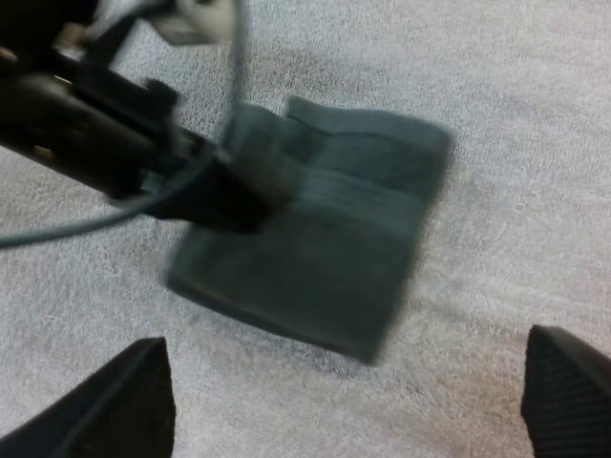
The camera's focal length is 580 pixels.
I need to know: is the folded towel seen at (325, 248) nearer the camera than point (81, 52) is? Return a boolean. False
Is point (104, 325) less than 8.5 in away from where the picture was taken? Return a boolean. False
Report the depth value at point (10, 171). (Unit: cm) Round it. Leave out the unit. 49
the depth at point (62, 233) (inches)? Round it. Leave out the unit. 18
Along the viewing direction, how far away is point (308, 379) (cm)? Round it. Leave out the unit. 38
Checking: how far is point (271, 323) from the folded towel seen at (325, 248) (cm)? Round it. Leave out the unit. 6
